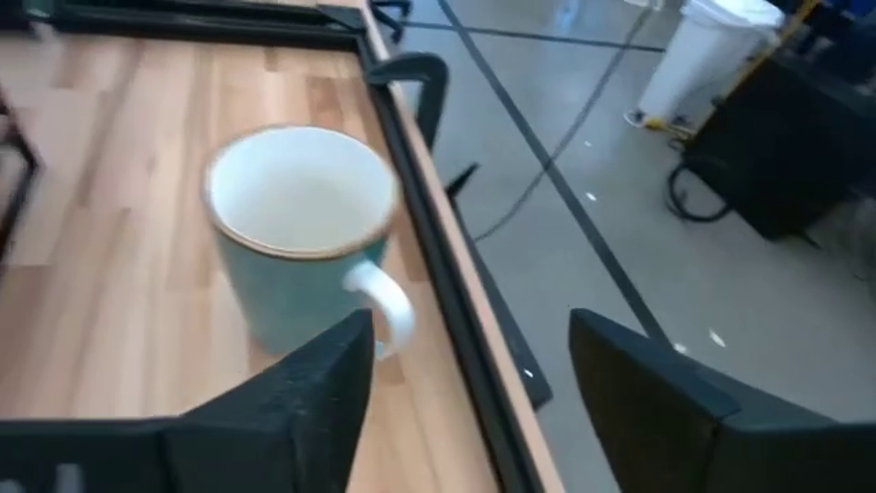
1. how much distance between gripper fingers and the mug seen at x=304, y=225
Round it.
~12 cm
